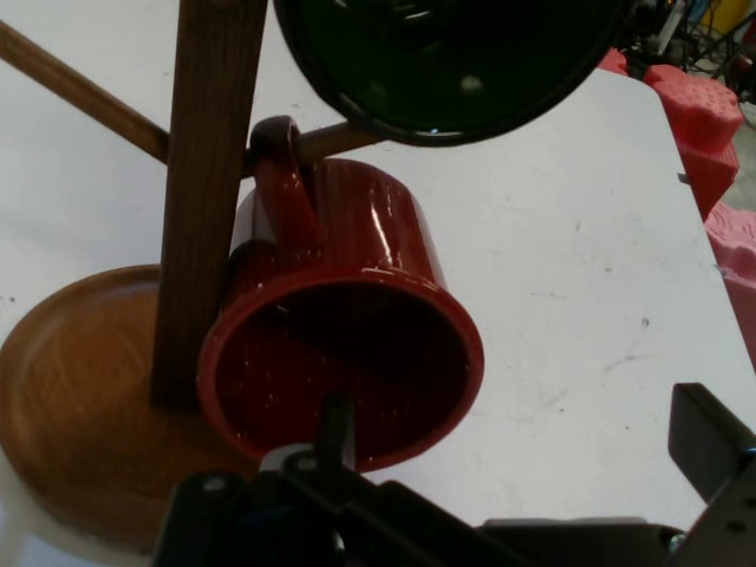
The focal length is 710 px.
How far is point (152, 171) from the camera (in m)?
0.45
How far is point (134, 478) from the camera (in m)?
0.29
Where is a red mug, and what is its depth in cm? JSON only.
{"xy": [337, 306], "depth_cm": 33.3}
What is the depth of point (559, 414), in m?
0.39
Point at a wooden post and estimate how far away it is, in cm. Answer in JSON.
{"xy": [219, 36], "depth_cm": 20.1}
